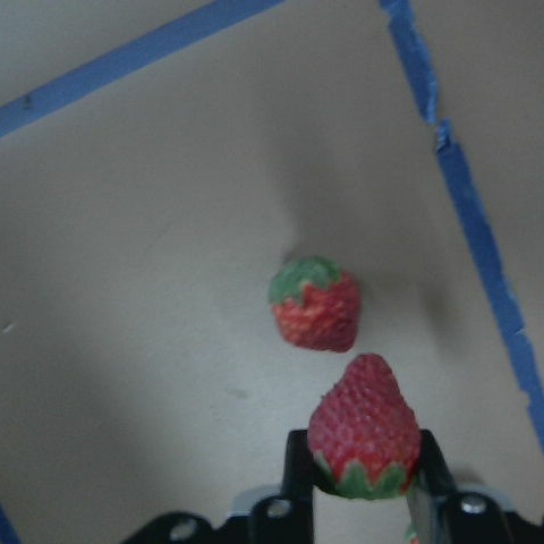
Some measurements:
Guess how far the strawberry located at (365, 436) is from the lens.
~128 mm

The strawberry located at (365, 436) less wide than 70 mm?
yes

